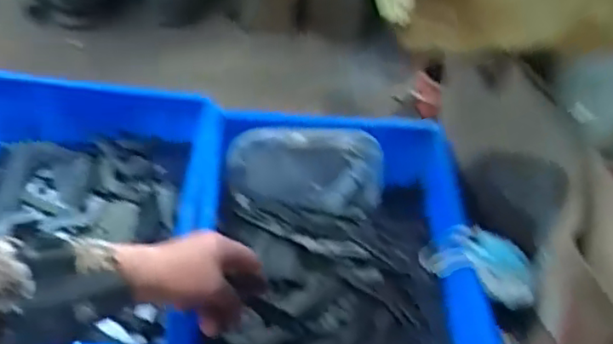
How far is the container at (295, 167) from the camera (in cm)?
77.0
